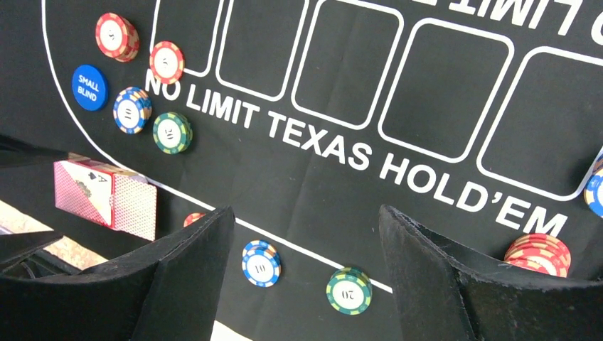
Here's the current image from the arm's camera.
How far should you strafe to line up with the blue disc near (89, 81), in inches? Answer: Approximately 9 inches to the left.
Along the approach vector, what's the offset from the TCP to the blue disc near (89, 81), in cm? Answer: 22 centimeters ahead.
